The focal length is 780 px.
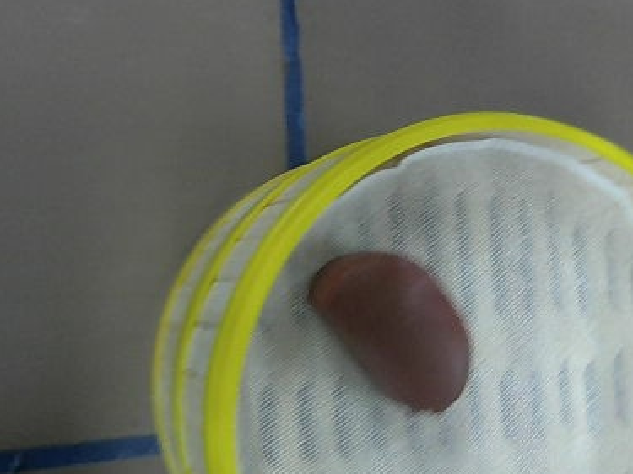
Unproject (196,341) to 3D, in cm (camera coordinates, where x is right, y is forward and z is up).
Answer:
(-4.6, 30.1, -4.1)

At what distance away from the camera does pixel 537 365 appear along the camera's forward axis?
346 millimetres

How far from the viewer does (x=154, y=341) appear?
383 millimetres

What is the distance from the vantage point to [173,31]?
1.245 feet

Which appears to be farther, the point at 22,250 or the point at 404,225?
the point at 22,250

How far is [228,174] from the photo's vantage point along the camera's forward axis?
0.39m

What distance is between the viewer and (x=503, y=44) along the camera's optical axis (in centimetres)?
43.1

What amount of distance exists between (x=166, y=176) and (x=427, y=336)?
0.15m

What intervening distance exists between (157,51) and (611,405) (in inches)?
10.49

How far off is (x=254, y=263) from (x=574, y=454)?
0.18 metres

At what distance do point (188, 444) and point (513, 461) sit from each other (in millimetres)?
146

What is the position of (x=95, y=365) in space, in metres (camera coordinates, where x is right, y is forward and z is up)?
(-0.108, 0.375, -0.062)

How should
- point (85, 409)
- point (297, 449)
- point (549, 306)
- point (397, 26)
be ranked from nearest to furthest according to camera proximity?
point (297, 449), point (549, 306), point (85, 409), point (397, 26)

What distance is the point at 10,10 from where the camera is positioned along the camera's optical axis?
1.174 ft

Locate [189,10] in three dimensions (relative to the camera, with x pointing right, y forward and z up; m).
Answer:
(-0.062, 0.381, 0.111)

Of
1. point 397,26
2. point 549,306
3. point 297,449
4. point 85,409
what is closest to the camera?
point 297,449

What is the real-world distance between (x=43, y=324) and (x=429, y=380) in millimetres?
184

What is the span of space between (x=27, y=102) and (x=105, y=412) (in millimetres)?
154

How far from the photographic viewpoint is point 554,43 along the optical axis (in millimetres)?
440

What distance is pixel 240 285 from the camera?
0.921ft

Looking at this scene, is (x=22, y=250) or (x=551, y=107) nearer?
(x=22, y=250)

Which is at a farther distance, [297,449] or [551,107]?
[551,107]

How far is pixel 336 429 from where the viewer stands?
327 mm
